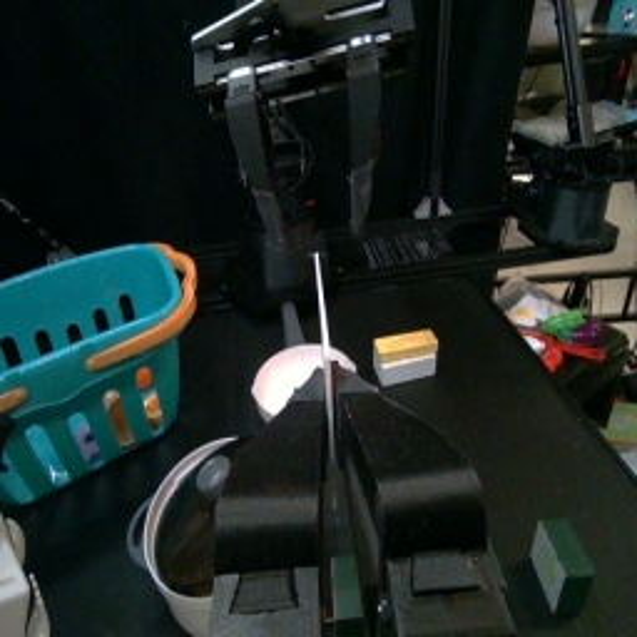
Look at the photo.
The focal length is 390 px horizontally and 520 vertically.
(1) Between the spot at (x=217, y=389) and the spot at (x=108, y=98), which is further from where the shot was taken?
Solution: The spot at (x=108, y=98)
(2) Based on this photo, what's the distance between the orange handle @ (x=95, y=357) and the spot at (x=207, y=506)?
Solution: 14.4 cm
